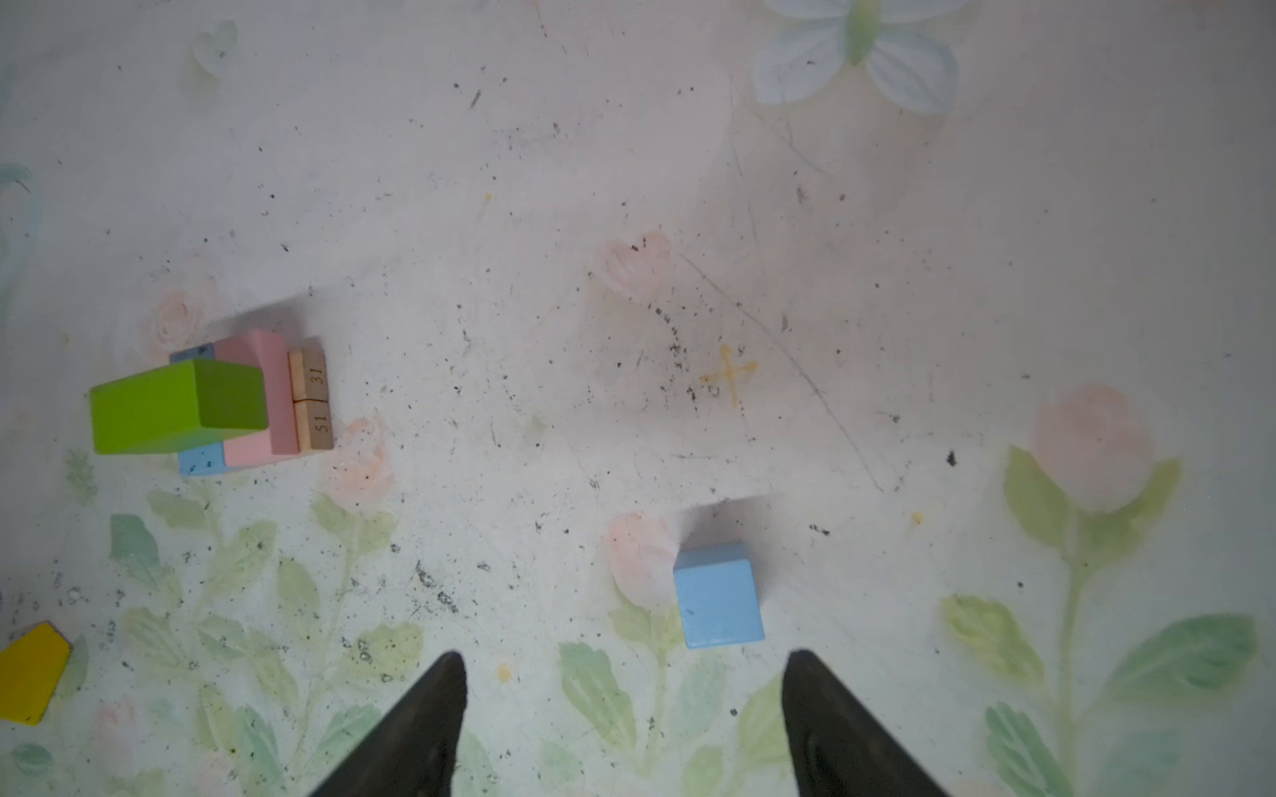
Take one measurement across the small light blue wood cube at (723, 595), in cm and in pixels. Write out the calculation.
Physical size ~ 3.0 cm
Endpoints: (678, 603), (755, 590)
Apparent size = sqrt((755 - 678)**2 + (603 - 590)**2) = 78 px
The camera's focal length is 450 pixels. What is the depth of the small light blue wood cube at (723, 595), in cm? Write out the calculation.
Distance = focal length * physical size / apparent size = 450 * 3.0 / 78 = 17.3 cm
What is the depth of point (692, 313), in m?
0.21
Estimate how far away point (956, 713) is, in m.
0.18
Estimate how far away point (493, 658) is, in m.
0.22
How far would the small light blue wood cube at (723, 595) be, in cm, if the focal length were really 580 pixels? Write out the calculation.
Distance = focal length * physical size / apparent size = 580 * 3.0 / 78 = 22.3 cm
